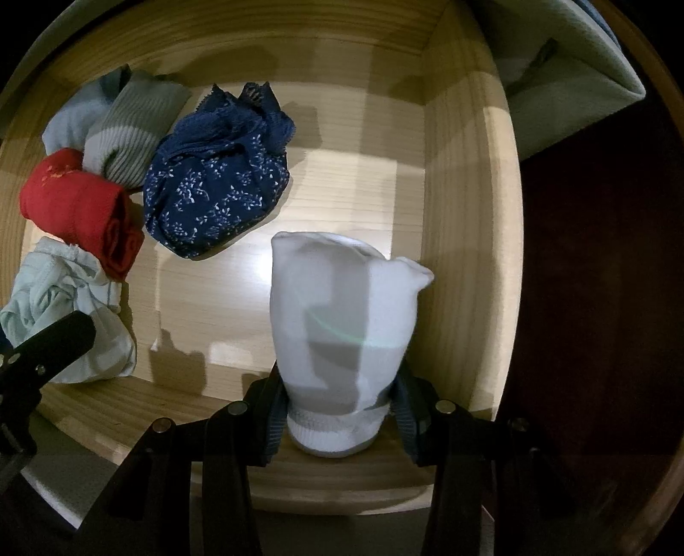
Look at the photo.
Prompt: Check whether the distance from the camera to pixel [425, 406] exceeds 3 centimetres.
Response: Yes.

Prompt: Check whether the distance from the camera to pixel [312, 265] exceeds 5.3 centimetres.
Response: Yes.

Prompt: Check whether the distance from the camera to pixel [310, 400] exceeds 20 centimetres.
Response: No.

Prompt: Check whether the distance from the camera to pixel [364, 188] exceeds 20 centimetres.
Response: No.

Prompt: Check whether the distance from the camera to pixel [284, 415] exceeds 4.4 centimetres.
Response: Yes.

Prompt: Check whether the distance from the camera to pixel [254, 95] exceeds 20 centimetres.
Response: No.

